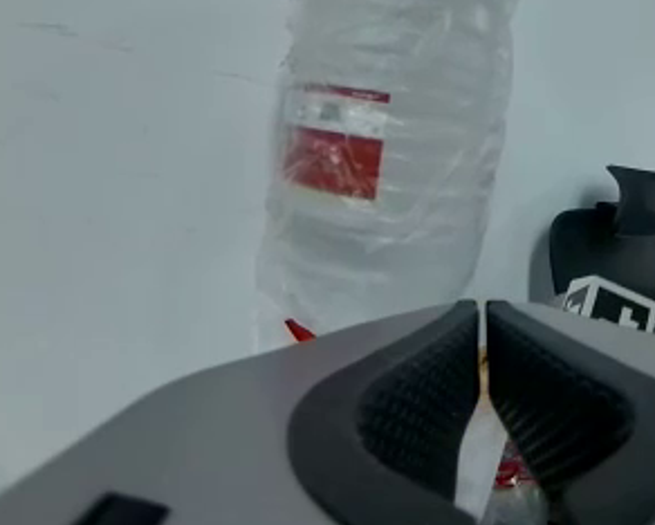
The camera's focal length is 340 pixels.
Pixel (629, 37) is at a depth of 48.6 cm.
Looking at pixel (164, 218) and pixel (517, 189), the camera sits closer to pixel (164, 218).
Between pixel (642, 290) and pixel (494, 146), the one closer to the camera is pixel (494, 146).
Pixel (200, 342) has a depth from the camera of 56.8 cm.
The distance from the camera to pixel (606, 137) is 58.3 cm.
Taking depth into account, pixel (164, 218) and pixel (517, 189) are 59.7 cm apart.
